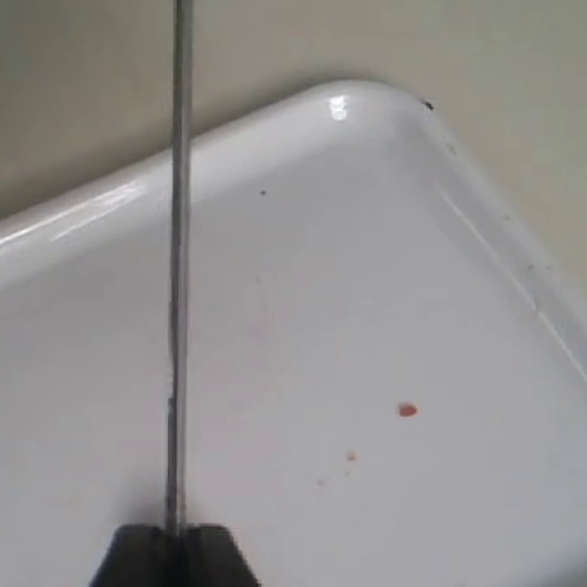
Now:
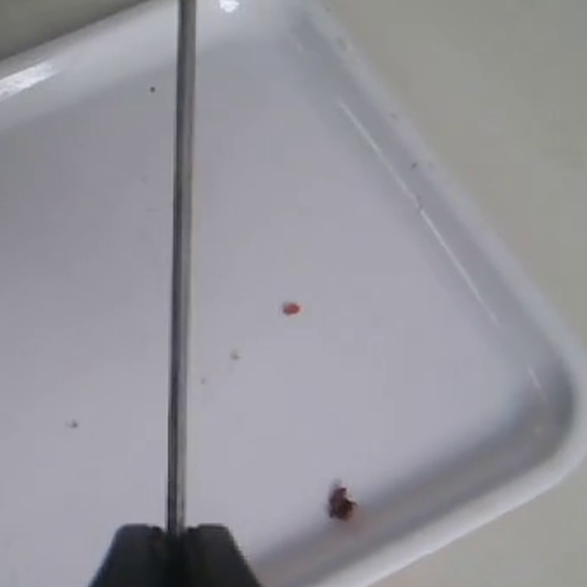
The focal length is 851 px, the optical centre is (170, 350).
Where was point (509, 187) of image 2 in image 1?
out of view
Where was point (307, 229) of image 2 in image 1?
[421, 330]
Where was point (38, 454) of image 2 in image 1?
hidden
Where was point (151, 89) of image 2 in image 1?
[261, 192]
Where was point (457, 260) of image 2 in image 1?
[579, 364]
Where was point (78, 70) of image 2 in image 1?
[192, 176]
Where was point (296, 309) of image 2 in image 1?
[413, 410]
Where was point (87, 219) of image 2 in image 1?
[201, 319]
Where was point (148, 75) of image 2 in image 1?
[257, 180]
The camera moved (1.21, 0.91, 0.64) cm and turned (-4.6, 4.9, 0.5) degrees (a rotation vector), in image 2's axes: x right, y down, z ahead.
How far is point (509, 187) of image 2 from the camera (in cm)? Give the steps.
Match in image 1: out of view, so can't triangulate
Estimated depth ≈ 26.5 cm
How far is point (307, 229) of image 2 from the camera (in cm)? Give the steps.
Match in image 1: (421, 330)
Lens distortion: small
Corrected for the turn = (421, 330) rotated by (4.6, -4.9, -0.5) degrees = (344, 261)
Disparity in x = 344 − 307 = 37 px
Pixels from centre = 344 − 170 = 174 px
Depth = (focal length × move right − pixels from centre × move ahead) ÷ disparity = (851 × 1.21 − 174 × 0.64) ÷ 37 = (1029.71 − 111.36) ÷ 37 = 918.35 ÷ 37 = 24.8 cm
